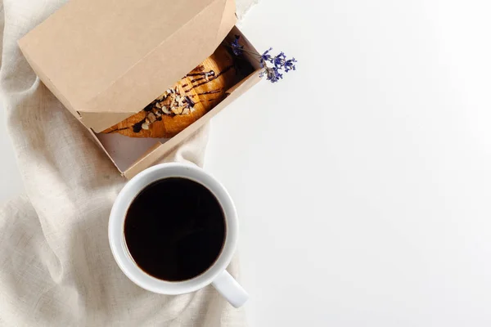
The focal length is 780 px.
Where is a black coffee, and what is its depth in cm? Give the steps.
Pixel: (175, 229)
Opposite edges: (164, 279), (185, 178)
Span in the image = √((185 − 164)² + (279 − 178)²) = 103 px
Real span ≈ 7.9 cm
Depth = focal length × real span ÷ span in the image = 780 × 7.9 ÷ 103 = 59.8 cm
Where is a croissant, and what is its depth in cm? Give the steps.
Pixel: (182, 100)
Opposite edges: (104, 132), (233, 64)
Span in the image = √((233 − 104)² + (132 − 64)²) = 146 px
Real span ≈ 11.5 cm
Depth = focal length × real span ÷ span in the image = 780 × 11.5 ÷ 146 = 61.4 cm
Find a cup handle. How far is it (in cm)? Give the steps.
Pixel: (230, 289)
Opposite edges: (217, 276), (244, 302)
Span in the image = √((244 − 217)² + (302 − 276)²) = 37 px
Real span ≈ 2.7 cm
Depth = focal length × real span ÷ span in the image = 780 × 2.7 ÷ 37 = 56.9 cm
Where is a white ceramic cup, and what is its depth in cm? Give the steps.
Pixel: (205, 276)
Opposite edges: (128, 181), (240, 306)
Span in the image = √((240 − 128)² + (306 − 181)²) = 168 px
Real span ≈ 12.4 cm
Depth = focal length × real span ÷ span in the image = 780 × 12.4 ÷ 168 = 57.6 cm
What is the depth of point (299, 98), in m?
0.682
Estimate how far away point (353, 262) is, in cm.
69.2
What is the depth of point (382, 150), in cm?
69.5
